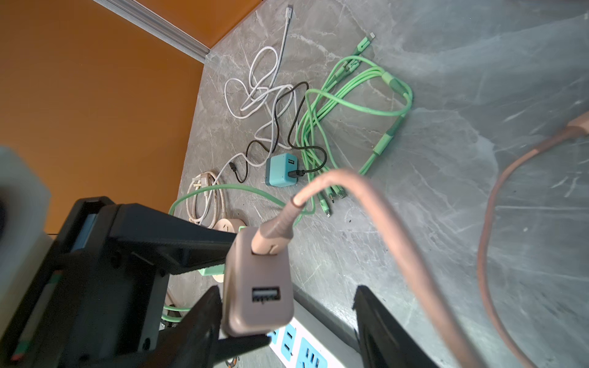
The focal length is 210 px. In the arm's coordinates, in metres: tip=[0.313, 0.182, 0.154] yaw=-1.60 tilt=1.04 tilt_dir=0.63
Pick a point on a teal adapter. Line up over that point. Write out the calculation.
Teal adapter: pixel (283, 164)
Going straight down, the gripper lands at: (285, 295)
Error right in the picture ≈ -0.121 m
Error up in the picture ≈ 0.119 m
Picture right, in the arm's axes = (cos(yaw), sin(yaw)) = (cos(-1.60), sin(-1.60)) = (-0.029, -1.000)
Picture up, in the arm's axes = (-sin(yaw), cos(yaw)) = (1.000, -0.029)
Move = error right × picture right + error up × picture up = -0.121 × (-0.029, -1.000) + 0.119 × (1.000, -0.029) = (0.123, 0.118) m
Goal = tip + move = (0.313, 0.182) + (0.123, 0.118) = (0.436, 0.300) m
Length of the move = √(0.123² + 0.118²) = 0.170 m
Lined up before moving (within 0.02 m)? 0.170 ≥ 0.02, so no
